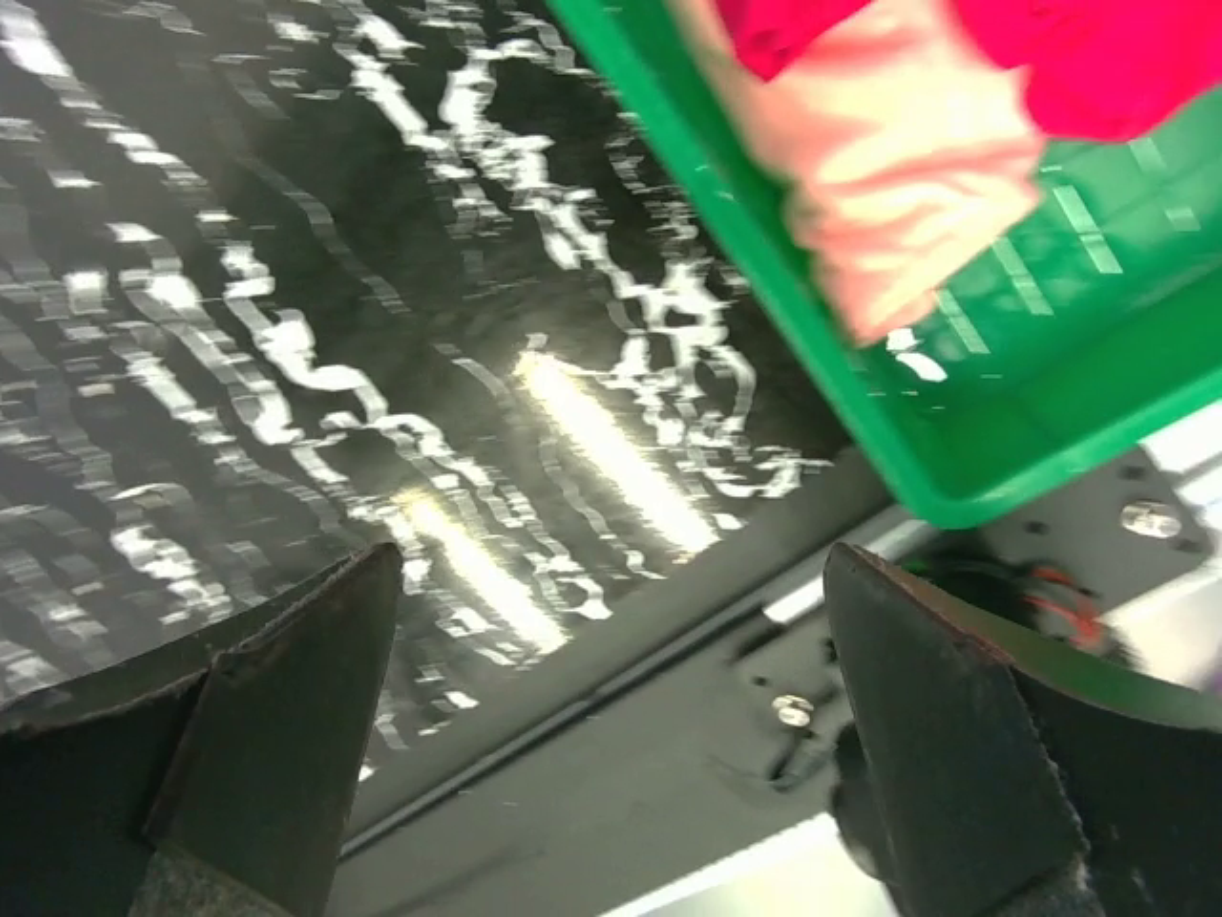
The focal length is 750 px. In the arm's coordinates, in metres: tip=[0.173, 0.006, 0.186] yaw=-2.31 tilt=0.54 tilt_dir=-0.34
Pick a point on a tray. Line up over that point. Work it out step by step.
Tray: pixel (1070, 363)
Where the gripper would land: (710, 356)
Offset right in the image ≈ 0.134 m
Offset up in the image ≈ 0.006 m
Image right, in the arm's axes = (cos(yaw), sin(yaw)) = (cos(-2.31), sin(-2.31)) = (-0.674, -0.739)
Image up, in the arm's axes = (-sin(yaw), cos(yaw)) = (0.739, -0.674)
Move = offset right × image right + offset up × image up = 0.134 × (-0.674, -0.739) + 0.006 × (0.739, -0.674) = (-0.086, -0.103) m
Target = tip + move = (0.173, 0.006) + (-0.086, -0.103) = (0.087, -0.097) m
Distance to move = √((-0.086)² + (-0.103)²) = 0.134 m
Lined up already (within 0.02 m)? 0.134 ≥ 0.02, so no
